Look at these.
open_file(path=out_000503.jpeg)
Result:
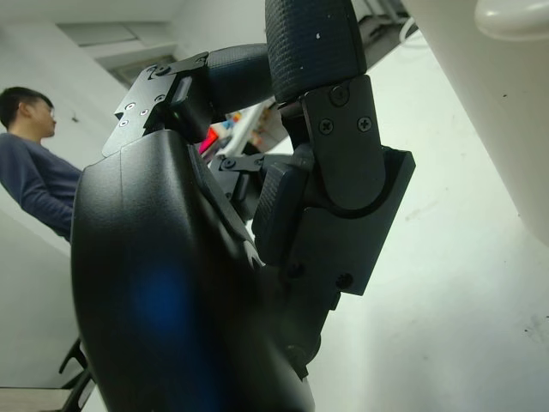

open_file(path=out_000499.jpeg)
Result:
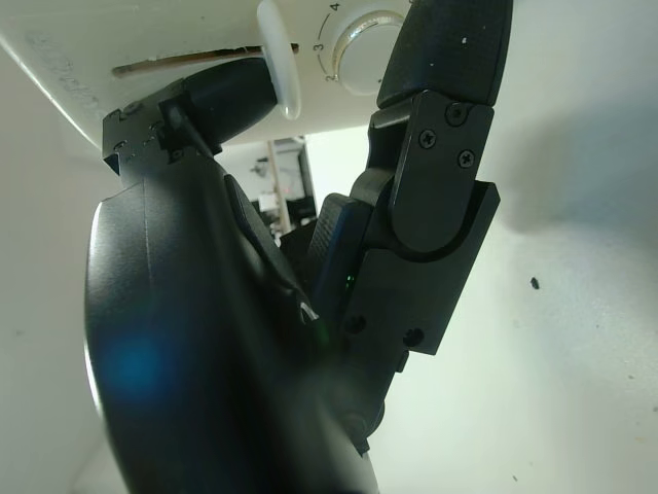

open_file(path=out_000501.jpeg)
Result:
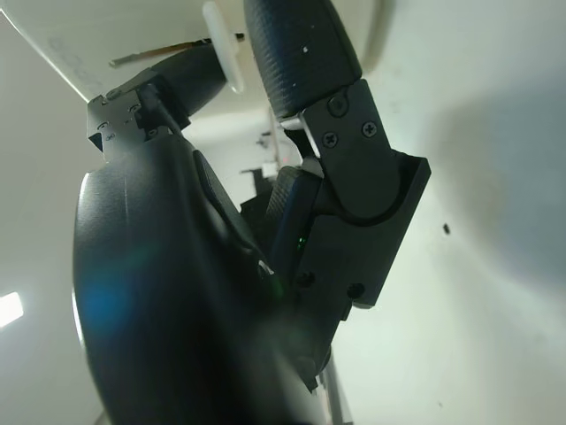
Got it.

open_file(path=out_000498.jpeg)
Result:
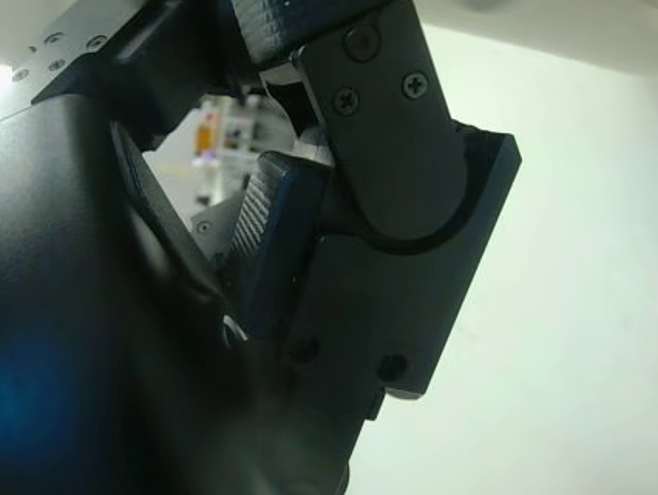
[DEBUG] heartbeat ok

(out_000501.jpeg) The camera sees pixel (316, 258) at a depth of 7.7 cm.
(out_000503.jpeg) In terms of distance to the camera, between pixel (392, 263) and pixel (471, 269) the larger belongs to pixel (392, 263).
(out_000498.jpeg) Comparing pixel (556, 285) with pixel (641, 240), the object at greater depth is pixel (556, 285).
